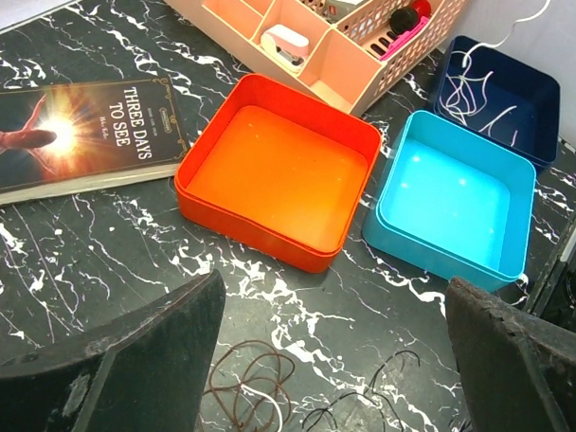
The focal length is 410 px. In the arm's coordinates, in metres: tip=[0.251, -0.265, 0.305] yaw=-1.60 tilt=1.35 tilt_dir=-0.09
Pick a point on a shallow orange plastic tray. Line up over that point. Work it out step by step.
Shallow orange plastic tray: pixel (276, 166)
Going straight down, the gripper lands at: (256, 379)
Error right in the picture ≈ 0.002 m
Error up in the picture ≈ 0.246 m
Picture right, in the arm's axes = (cos(yaw), sin(yaw)) = (cos(-1.60), sin(-1.60)) = (-0.029, -1.000)
Picture up, in the arm's axes = (-sin(yaw), cos(yaw)) = (1.000, -0.029)
Move = error right × picture right + error up × picture up = 0.002 × (-0.029, -1.000) + 0.246 × (1.000, -0.029) = (0.246, -0.009) m
Goal = tip + move = (0.251, -0.265) + (0.246, -0.009) = (0.497, -0.274) m
Distance to move = √(0.246² + (-0.009)²) = 0.246 m
Already lined up (within 0.02 m)? 0.246 ≥ 0.02, so no
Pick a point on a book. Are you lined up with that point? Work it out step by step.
Book: pixel (69, 137)
Going straight down, the gripper lands at: (256, 379)
Error right in the picture ≈ -0.224 m
Error up in the picture ≈ 0.239 m
Picture right, in the arm's axes = (cos(yaw), sin(yaw)) = (cos(-1.60), sin(-1.60)) = (-0.029, -1.000)
Picture up, in the arm's axes = (-sin(yaw), cos(yaw)) = (1.000, -0.029)
Move = error right × picture right + error up × picture up = -0.224 × (-0.029, -1.000) + 0.239 × (1.000, -0.029) = (0.245, 0.217) m
Goal = tip + move = (0.251, -0.265) + (0.245, 0.217) = (0.496, -0.048) m
Distance to move = √(0.245² + 0.217²) = 0.327 m
Lined up (within 0.02 m)? 0.327 ≥ 0.02, so no
